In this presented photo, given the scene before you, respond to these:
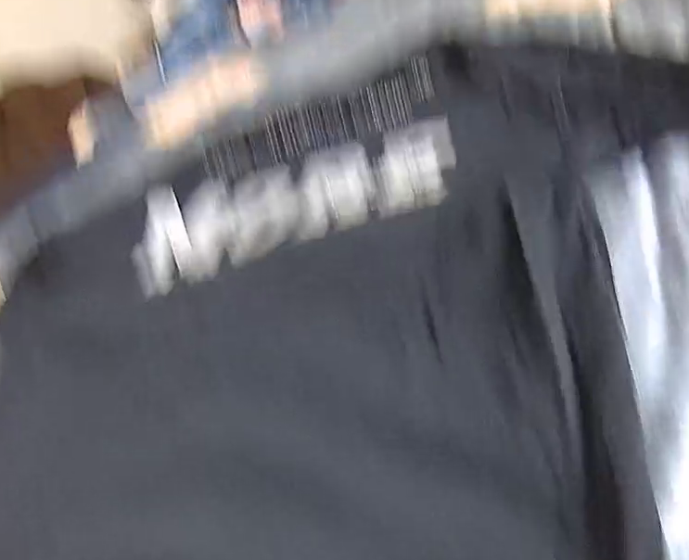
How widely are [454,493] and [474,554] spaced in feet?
0.091

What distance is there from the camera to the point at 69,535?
0.312m

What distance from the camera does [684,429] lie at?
0.735 ft

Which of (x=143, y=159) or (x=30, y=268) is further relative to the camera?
(x=143, y=159)

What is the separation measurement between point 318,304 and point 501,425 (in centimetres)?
14.6

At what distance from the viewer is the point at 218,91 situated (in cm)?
90.5

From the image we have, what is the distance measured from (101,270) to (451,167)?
0.309m

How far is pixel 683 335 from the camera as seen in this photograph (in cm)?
26.2

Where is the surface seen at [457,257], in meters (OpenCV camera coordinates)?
(0.057, -0.012, 0.349)

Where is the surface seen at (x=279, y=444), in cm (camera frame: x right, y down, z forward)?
(-2.9, 7.1, 29.5)

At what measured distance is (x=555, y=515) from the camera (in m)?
0.215

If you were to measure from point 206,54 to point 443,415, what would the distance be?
41.83 inches

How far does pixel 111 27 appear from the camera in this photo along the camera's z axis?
225.8 cm

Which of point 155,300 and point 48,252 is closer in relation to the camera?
point 155,300

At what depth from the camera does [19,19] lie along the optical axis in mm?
2318

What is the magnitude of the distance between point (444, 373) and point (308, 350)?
0.082 meters

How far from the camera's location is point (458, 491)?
0.239 m

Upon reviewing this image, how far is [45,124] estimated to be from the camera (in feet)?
4.130

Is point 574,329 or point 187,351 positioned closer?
point 574,329

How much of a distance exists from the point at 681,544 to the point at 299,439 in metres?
0.164

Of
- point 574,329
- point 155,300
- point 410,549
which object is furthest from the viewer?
point 155,300

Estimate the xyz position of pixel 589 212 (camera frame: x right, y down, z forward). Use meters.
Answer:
(0.127, -0.039, 0.350)

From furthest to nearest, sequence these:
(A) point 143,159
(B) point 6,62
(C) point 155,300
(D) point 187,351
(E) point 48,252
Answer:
(B) point 6,62, (A) point 143,159, (E) point 48,252, (C) point 155,300, (D) point 187,351
